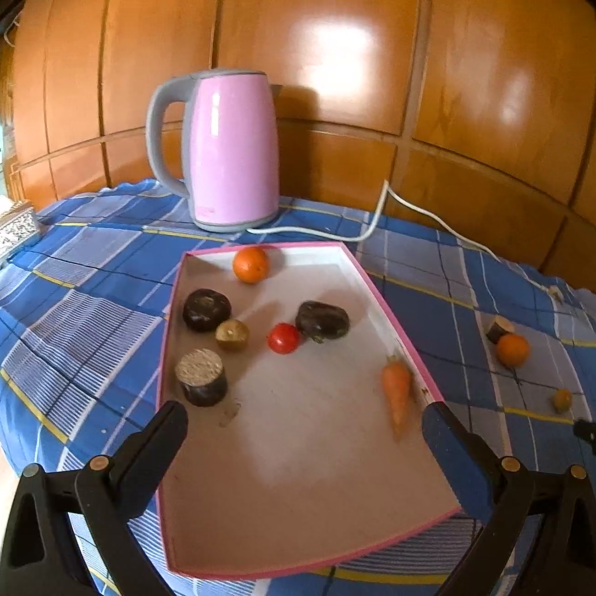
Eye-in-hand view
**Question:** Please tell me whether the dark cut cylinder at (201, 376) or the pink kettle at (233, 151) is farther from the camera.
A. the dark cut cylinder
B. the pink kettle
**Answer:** B. the pink kettle

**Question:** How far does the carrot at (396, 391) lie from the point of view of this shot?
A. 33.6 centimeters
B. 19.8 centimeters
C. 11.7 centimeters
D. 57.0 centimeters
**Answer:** B. 19.8 centimeters

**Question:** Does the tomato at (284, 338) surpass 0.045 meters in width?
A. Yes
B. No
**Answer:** B. No

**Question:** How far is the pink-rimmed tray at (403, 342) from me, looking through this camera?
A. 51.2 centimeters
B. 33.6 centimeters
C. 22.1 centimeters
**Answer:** C. 22.1 centimeters

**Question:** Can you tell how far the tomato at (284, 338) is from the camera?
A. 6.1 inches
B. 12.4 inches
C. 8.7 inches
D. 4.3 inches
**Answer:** C. 8.7 inches

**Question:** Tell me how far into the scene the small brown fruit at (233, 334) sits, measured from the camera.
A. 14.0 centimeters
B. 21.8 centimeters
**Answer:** B. 21.8 centimeters

